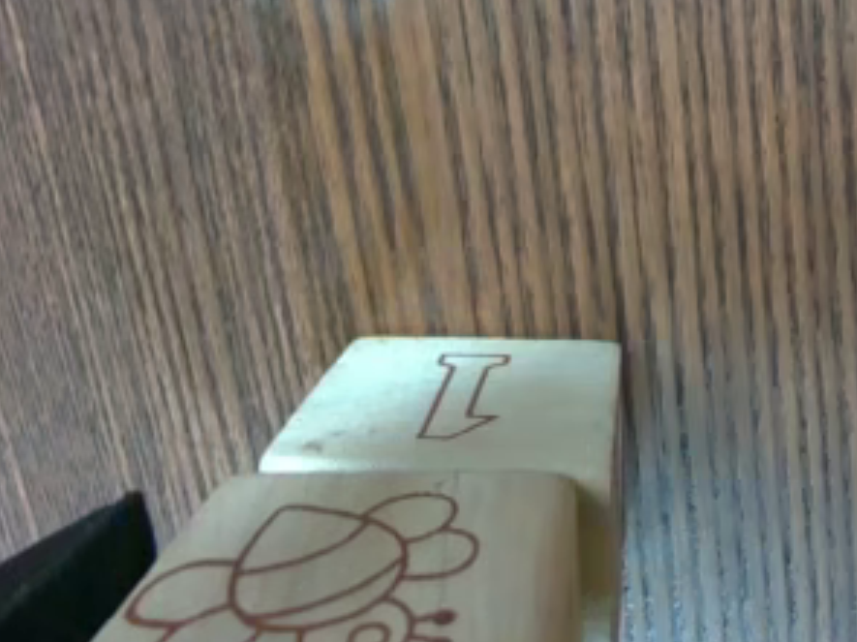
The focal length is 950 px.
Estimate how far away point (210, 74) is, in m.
0.102
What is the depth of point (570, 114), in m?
0.100
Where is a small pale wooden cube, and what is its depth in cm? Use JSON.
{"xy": [358, 599], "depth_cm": 6.1}
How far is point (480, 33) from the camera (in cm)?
9.9
